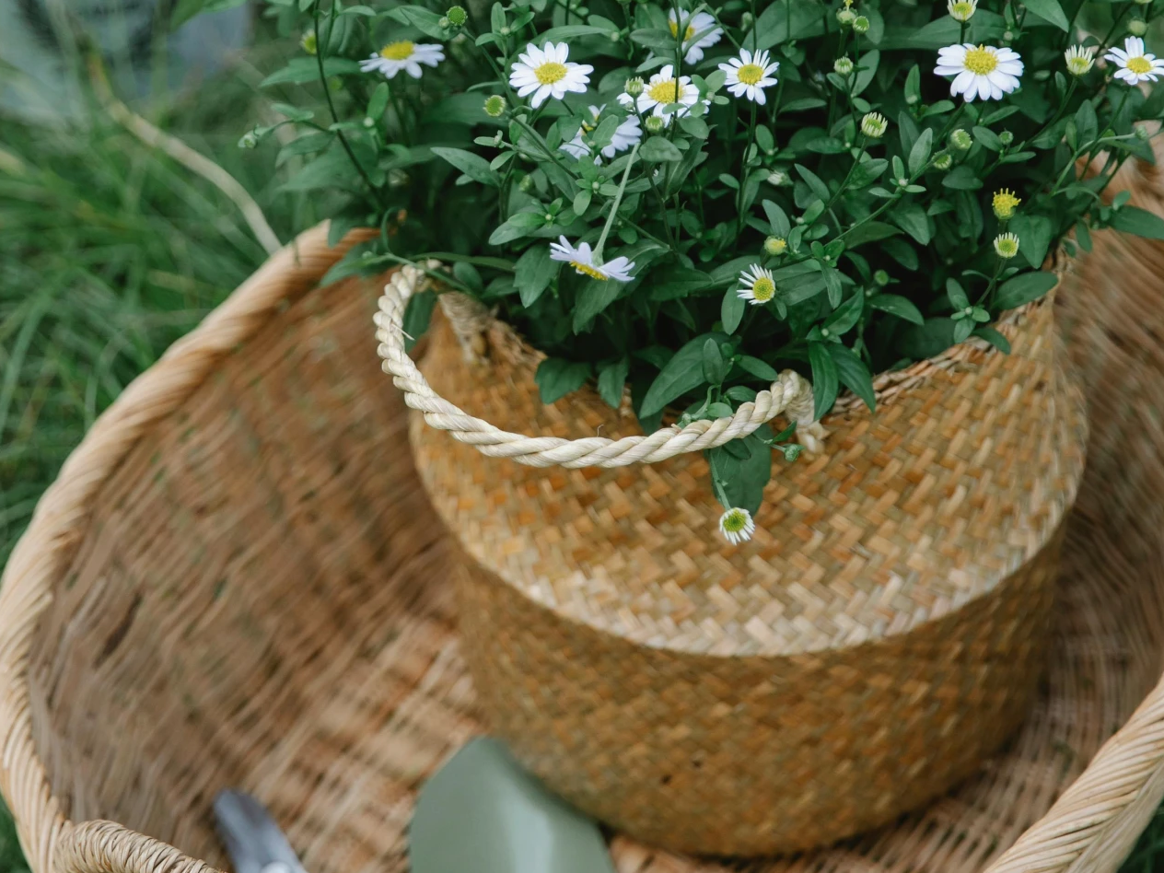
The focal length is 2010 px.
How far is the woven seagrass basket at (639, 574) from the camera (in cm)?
102.0
